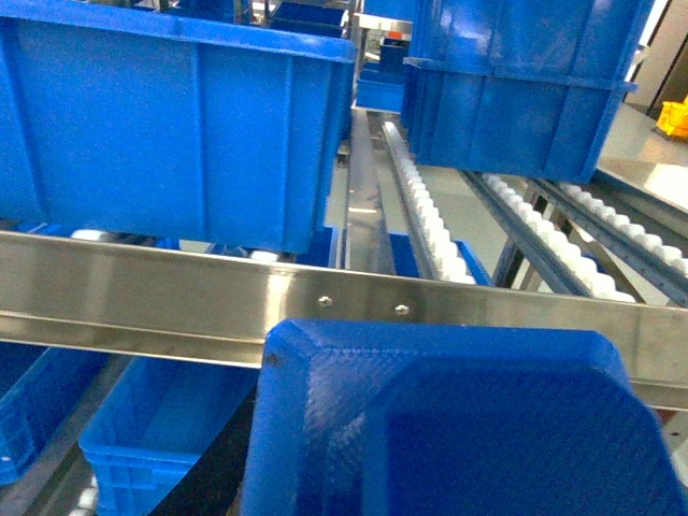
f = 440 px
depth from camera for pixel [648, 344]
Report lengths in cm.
34.3
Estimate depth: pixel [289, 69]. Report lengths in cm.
29.3
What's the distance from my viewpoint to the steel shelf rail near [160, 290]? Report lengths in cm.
31.1
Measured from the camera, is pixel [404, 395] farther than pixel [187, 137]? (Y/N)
N
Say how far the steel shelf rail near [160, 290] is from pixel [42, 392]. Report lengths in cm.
58.8
